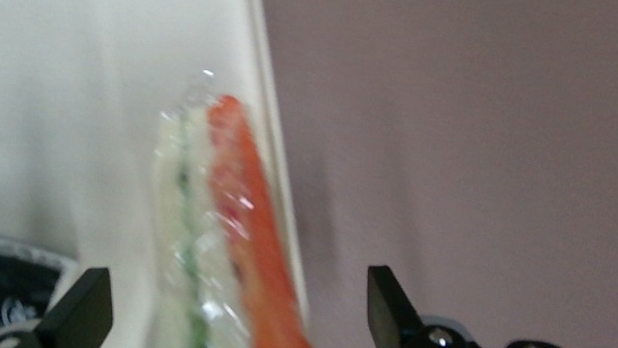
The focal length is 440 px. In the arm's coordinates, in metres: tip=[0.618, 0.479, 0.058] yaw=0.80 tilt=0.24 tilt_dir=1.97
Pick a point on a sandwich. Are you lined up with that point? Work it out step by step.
Sandwich: at (228, 232)
Going straight down, the gripper lands at: (242, 259)
Gap right in the picture: about -0.006 m
Gap up in the picture: about 0.010 m
Picture right, in the arm's axes = (cos(yaw), sin(yaw)) = (cos(0.80), sin(0.80)) = (0.697, 0.717)
Picture up, in the arm's axes = (-sin(yaw), cos(yaw)) = (-0.717, 0.697)
Move = gap right * picture right + gap up * picture up = -0.006 * (0.697, 0.717) + 0.010 * (-0.717, 0.697) = (-0.011, 0.003) m
Target = tip + move = (0.618, 0.479) + (-0.011, 0.003) = (0.607, 0.482) m
Distance to move = sqrt((-0.011)^2 + 0.003^2) = 0.011 m
Lined up (within 0.02 m)? 0.011 < 0.02, so yes
